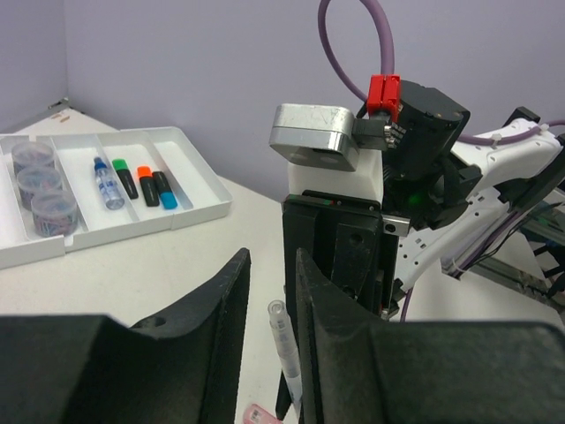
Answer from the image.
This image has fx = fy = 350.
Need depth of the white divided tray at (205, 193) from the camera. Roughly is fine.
74 centimeters
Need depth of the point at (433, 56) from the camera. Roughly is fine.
61 centimeters
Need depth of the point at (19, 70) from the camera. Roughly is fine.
68 centimeters
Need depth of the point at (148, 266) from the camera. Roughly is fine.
57 centimeters
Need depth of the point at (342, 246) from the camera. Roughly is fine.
19 centimeters
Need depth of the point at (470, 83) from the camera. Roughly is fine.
62 centimeters
